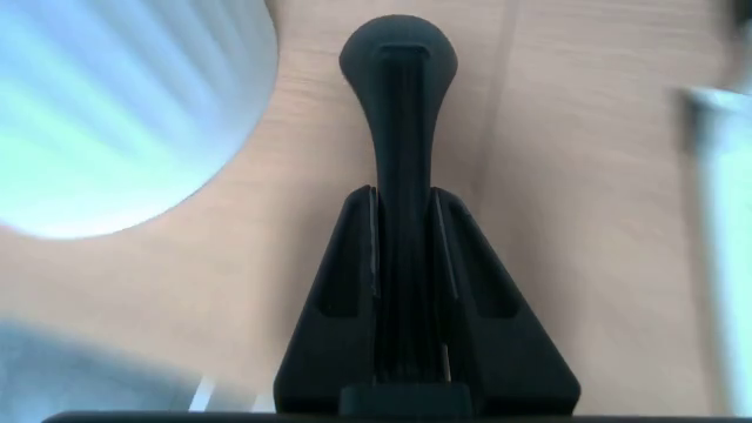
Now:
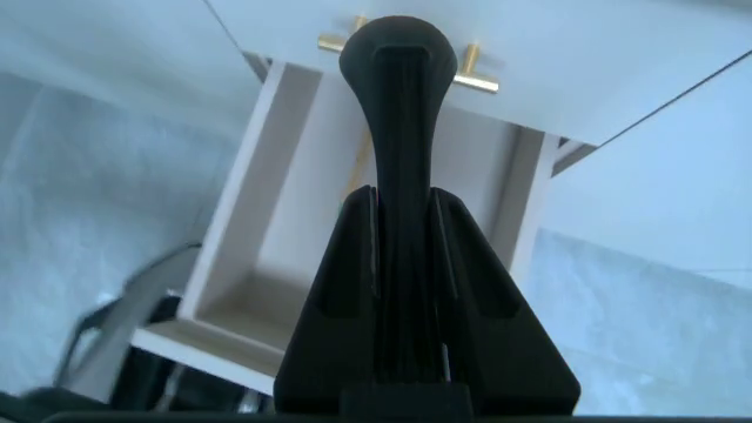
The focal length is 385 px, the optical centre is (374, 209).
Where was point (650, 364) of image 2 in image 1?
out of view
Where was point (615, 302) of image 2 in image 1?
out of view
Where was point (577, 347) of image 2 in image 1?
out of view
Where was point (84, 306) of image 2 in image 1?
out of view
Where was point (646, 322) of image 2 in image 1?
out of view
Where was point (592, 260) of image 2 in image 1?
out of view
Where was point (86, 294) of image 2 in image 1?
out of view
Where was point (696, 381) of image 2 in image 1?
out of view
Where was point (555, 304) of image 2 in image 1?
out of view
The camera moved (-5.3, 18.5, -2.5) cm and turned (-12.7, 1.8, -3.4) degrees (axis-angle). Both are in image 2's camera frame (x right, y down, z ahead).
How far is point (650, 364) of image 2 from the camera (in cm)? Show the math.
Match in image 1: out of view, so can't triangulate
Depth ~ 82.5 cm
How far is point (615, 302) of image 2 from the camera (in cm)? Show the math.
Match in image 1: out of view, so can't triangulate
Depth ~ 83.2 cm
